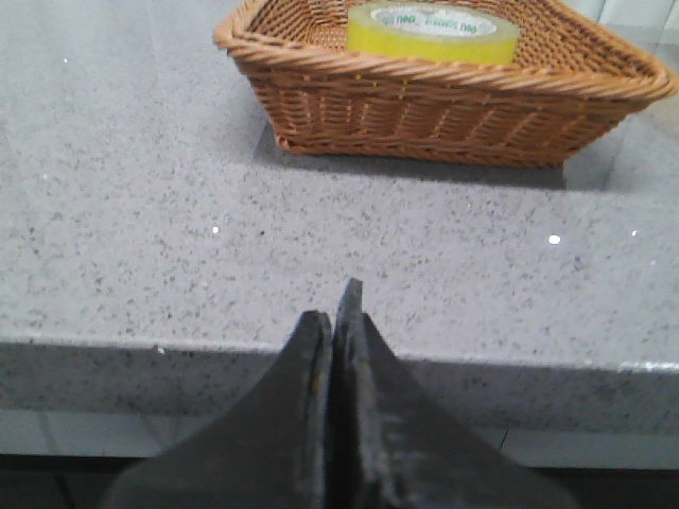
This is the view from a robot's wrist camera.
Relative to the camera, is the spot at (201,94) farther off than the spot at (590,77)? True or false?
True
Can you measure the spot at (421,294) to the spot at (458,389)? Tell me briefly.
About 40 mm.
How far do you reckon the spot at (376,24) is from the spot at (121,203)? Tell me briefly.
My estimate is 183 mm.
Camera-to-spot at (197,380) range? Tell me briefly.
Looks like 184 mm.
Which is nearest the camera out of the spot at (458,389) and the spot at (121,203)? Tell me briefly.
Going with the spot at (458,389).
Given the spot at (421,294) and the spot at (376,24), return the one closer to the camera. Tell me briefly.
The spot at (421,294), I think.
